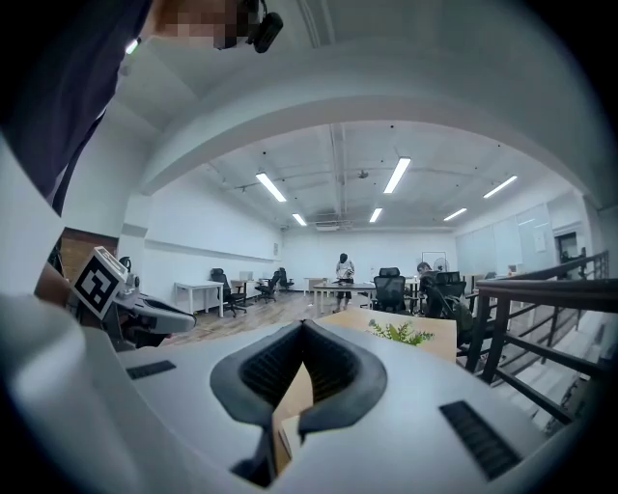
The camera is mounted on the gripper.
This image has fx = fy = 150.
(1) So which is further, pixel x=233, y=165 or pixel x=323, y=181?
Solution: pixel x=323, y=181
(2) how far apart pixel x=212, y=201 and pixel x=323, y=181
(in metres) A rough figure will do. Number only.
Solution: 2.8
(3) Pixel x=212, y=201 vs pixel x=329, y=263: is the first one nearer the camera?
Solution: Yes
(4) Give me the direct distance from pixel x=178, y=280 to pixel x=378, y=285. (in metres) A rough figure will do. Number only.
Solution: 3.7
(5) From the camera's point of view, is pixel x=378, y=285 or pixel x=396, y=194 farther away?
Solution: pixel x=396, y=194
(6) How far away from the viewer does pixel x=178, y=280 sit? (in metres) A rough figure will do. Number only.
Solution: 2.3
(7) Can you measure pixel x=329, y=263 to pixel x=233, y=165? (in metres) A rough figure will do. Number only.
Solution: 4.7
